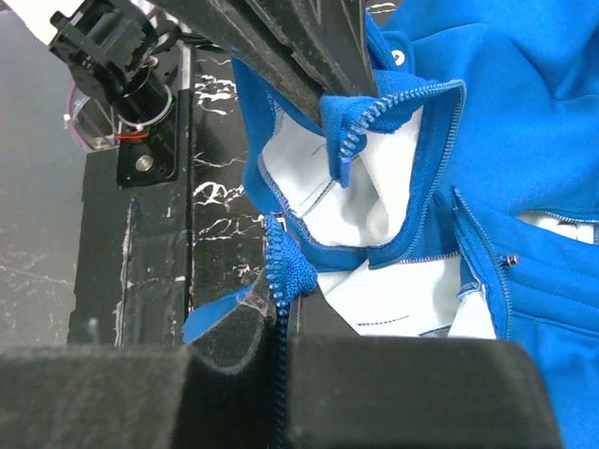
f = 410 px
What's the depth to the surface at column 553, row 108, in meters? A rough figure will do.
0.34 meters.
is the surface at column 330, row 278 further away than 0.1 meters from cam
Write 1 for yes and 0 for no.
1
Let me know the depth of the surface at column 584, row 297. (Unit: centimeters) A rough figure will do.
29 centimeters.
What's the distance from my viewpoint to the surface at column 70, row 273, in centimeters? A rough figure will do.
43 centimeters.
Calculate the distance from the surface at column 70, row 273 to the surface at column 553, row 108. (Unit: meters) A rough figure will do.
0.49 meters.
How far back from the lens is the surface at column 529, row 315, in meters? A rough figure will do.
0.30 meters.
